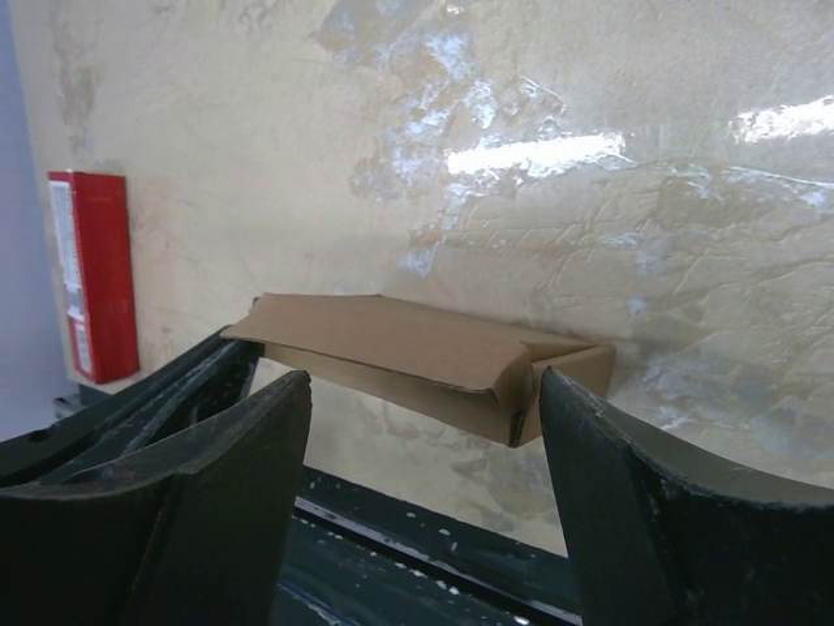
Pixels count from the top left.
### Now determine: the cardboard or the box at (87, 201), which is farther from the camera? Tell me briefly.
The box, it's more distant.

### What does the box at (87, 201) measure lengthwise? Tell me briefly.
Around 7.2 inches, longest side.

